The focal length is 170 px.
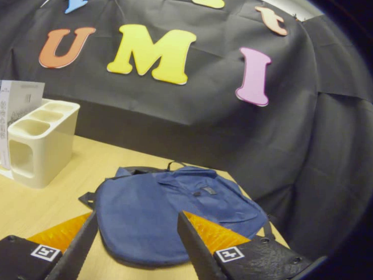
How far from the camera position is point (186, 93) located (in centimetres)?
67.3

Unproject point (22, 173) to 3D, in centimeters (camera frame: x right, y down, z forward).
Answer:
(-36.0, 7.8, 22.9)

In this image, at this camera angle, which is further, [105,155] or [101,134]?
[101,134]

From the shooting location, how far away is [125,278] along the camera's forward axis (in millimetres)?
148

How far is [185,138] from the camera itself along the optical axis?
2.361 feet

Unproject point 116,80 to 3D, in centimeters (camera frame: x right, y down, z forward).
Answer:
(-28.2, -30.4, 63.3)

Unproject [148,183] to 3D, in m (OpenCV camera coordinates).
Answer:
(-0.086, 0.115, 0.367)

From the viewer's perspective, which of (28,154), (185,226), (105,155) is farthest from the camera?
(105,155)

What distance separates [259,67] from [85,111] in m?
0.841

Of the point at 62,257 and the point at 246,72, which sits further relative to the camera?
the point at 246,72

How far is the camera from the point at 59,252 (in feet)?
0.145

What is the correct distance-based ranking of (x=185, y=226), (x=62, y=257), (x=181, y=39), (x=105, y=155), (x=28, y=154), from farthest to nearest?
(x=181, y=39)
(x=105, y=155)
(x=28, y=154)
(x=185, y=226)
(x=62, y=257)

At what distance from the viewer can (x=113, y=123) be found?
0.673 meters

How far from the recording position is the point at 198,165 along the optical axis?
772mm

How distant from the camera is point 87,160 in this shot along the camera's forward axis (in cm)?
45.9

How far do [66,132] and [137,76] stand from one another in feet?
1.431

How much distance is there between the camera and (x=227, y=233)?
0.101 meters

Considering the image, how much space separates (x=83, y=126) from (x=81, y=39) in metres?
0.520

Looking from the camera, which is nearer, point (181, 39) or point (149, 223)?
point (149, 223)

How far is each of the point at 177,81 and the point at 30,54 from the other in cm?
85.2

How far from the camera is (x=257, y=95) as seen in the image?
67.6 cm

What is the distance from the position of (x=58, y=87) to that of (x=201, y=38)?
72.8cm

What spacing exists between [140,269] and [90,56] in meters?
0.868
